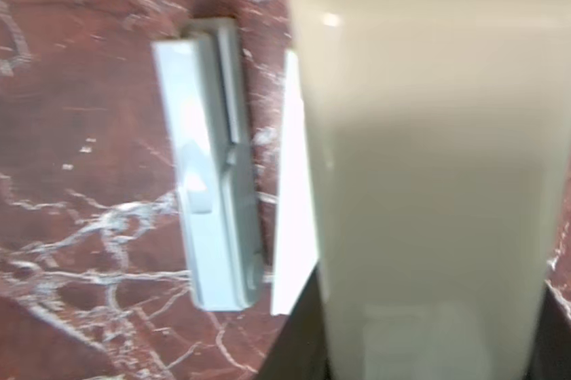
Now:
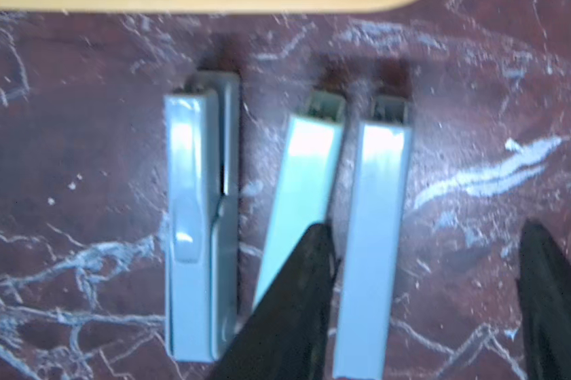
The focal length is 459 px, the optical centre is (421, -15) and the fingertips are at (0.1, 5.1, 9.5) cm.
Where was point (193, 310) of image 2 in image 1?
[215, 260]
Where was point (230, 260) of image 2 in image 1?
[249, 210]
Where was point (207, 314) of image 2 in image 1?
[230, 264]
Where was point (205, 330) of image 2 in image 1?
[230, 280]
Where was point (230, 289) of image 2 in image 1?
[253, 239]
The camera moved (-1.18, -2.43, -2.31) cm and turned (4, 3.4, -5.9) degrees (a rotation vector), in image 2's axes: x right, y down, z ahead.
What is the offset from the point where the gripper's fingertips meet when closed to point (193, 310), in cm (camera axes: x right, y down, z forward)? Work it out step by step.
In image 1: (215, 260)
Lens distortion: small
Without the rotation = (215, 260) rotated by (-4, -3.4, 5.9) degrees = (140, 289)
Shift in x = 140 − 193 = -53 px
Pixels from centre = 140 − 421 = -281 px
Depth = (focal length × move right − pixels from centre × move ahead) / shift = (459 × (-1.18) − (-281) × (-2.31)) / (-53) = (-541.62 − 649.11) / (-53) = -1190.73 / (-53) = 22.5 cm
Right of the camera ≈ -11.2 cm
Down from the camera ≈ 14.9 cm
From the fingertips = (right, down, depth) − fingertips = (-11.2, 14.9, 22.5) − (0.1, 5.1, 9.5) = (-11.3, 9.8, 13.0) cm
Between the fingers? no
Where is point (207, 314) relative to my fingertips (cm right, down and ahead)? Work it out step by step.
In image 1: (230, 264)
Lens distortion: small
Without the rotation = (230, 264) rotated by (-4, -3.4, 5.9) degrees = (156, 295)
Shift in x = 156 − 207 = -51 px
Pixels from centre = 156 − 421 = -265 px
Depth = (focal length × move right − pixels from centre × move ahead) / shift = (459 × (-1.18) − (-265) × (-2.31)) / (-51) = (-541.62 − 612.15) / (-51) = -1153.77 / (-51) = 22.6 cm
Right of the camera ≈ -10.5 cm
Down from the camera ≈ 15.2 cm
From the fingertips = (right, down, depth) − fingertips = (-10.5, 15.2, 22.6) − (0.1, 5.1, 9.5) = (-10.6, 10.1, 13.1) cm
Between the fingers? no
